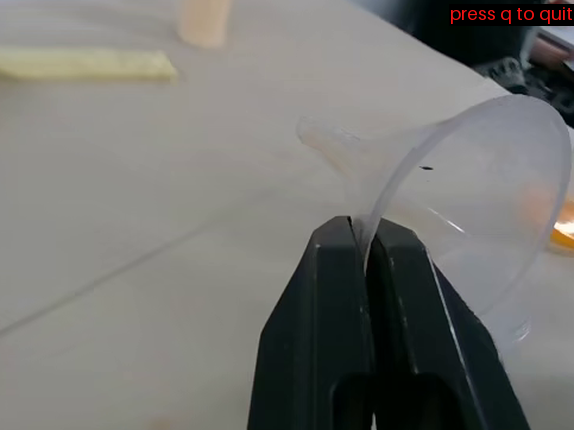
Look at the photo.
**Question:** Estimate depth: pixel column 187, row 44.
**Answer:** 53.1 cm

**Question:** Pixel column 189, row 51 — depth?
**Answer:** 52.1 cm

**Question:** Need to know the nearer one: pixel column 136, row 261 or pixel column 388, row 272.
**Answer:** pixel column 388, row 272

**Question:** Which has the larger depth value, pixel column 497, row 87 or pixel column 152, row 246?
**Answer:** pixel column 497, row 87

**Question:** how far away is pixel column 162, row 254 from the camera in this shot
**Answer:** 31.3 cm

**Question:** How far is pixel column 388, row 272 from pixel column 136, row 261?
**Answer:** 26.0 cm

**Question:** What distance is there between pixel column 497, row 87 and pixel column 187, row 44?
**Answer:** 53.2 cm

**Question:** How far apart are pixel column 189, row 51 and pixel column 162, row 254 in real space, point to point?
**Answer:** 29.5 cm

